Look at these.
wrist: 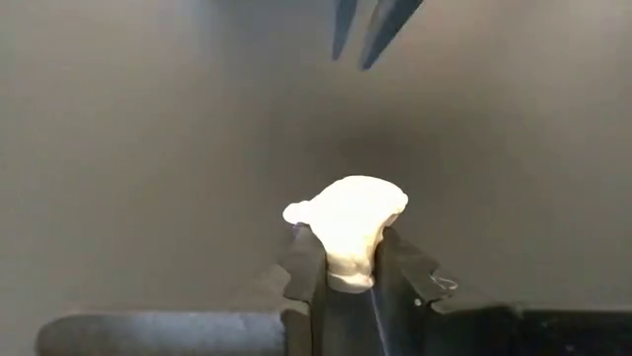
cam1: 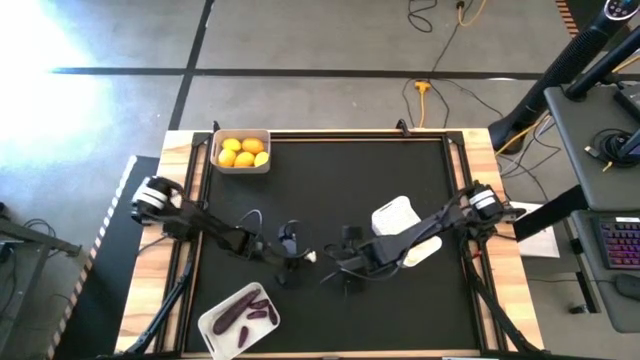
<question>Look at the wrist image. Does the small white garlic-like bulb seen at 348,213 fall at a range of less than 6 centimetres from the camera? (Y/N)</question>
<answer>N</answer>
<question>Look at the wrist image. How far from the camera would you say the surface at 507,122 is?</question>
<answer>I'd estimate 17.8 centimetres.</answer>
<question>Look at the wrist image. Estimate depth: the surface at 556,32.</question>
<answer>23.2 centimetres from the camera.</answer>
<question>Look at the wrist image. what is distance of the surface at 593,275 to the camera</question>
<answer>Its depth is about 13.2 centimetres.</answer>
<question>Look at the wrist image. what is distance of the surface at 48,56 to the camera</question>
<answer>Around 18.7 centimetres.</answer>
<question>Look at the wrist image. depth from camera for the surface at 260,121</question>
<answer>Estimated at 16.8 centimetres.</answer>
